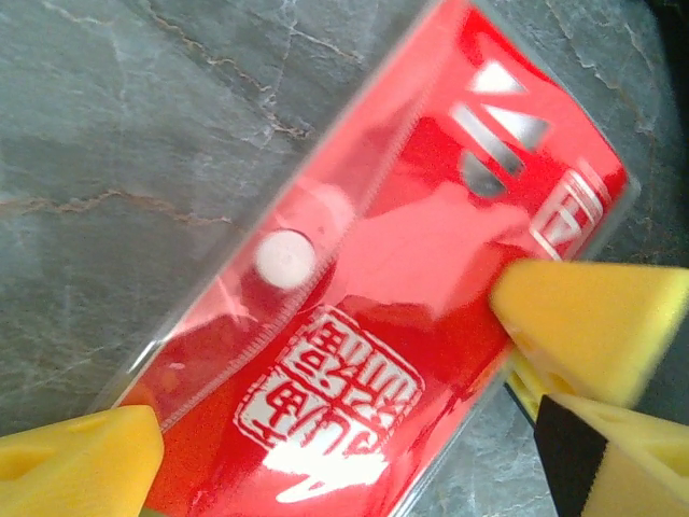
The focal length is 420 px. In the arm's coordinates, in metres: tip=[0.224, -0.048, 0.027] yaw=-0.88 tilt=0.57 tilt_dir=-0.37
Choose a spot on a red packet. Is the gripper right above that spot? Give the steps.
Red packet: pixel (309, 388)
Where the gripper would land: (324, 396)
Offset right in the picture ≈ -0.003 m
Offset up in the picture ≈ 0.003 m
Picture right, in the arm's axes = (cos(yaw), sin(yaw)) = (cos(-0.88), sin(-0.88)) = (0.637, -0.771)
Picture up, in the arm's axes = (-sin(yaw), cos(yaw)) = (0.771, 0.637)
Move = offset right × picture right + offset up × picture up = -0.003 × (0.637, -0.771) + 0.003 × (0.771, 0.637) = (0.000, 0.004) m
Goal = tip + move = (0.224, -0.048) + (0.000, 0.004) = (0.224, -0.044) m
Distance to move = √(0.000² + 0.004²) = 0.004 m
Lined up (within 0.02 m)? 0.004 < 0.02, so yes
